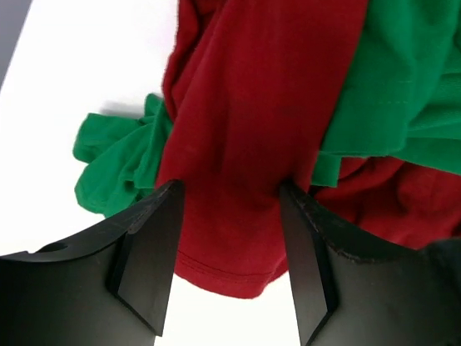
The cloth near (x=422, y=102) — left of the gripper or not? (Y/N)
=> N
